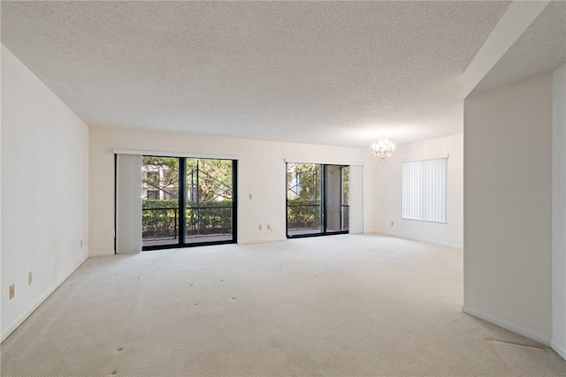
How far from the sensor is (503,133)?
8.25 feet

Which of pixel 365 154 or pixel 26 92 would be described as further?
pixel 365 154

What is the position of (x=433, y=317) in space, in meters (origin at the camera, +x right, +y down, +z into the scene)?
(1.42, 1.22, 2.71)

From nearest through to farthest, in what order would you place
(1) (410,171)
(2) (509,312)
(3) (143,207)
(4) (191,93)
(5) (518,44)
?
(5) (518,44)
(2) (509,312)
(4) (191,93)
(3) (143,207)
(1) (410,171)

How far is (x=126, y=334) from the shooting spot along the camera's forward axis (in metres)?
2.38

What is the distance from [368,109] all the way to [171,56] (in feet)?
8.82

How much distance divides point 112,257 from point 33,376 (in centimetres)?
352

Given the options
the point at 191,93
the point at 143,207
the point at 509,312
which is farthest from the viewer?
the point at 143,207

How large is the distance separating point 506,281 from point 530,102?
1.51 meters

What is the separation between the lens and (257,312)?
279cm

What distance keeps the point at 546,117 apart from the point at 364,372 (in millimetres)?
2343

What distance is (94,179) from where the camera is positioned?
205 inches

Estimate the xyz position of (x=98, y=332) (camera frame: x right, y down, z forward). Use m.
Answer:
(-1.55, 1.21, 2.41)

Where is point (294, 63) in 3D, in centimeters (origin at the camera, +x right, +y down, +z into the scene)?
(11, -113, 258)

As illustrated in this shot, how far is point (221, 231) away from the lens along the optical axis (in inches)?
250

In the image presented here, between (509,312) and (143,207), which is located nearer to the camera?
(509,312)

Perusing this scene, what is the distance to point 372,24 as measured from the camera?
1.96 m

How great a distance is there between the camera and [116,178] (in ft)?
17.6

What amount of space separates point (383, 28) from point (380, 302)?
258cm

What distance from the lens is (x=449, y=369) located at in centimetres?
192

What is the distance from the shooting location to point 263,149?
21.7 ft

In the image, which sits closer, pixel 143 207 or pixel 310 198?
pixel 143 207

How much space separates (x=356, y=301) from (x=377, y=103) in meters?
2.46
